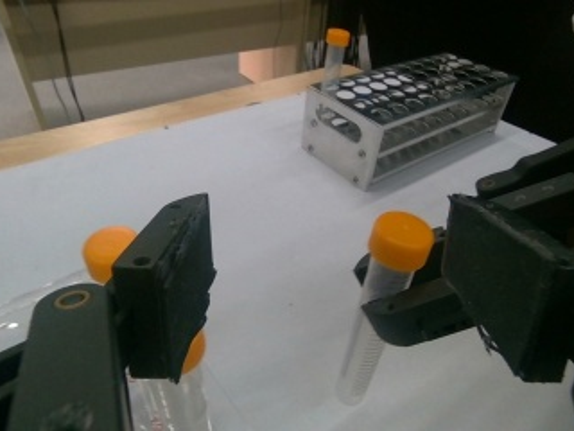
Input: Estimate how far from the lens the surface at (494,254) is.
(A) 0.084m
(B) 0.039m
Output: A
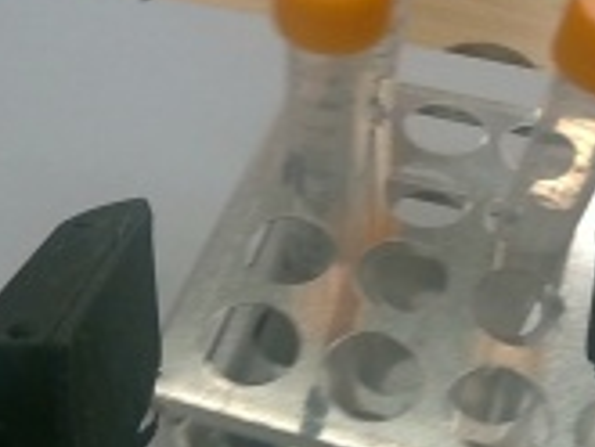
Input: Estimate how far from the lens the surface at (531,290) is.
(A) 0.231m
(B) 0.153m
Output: B
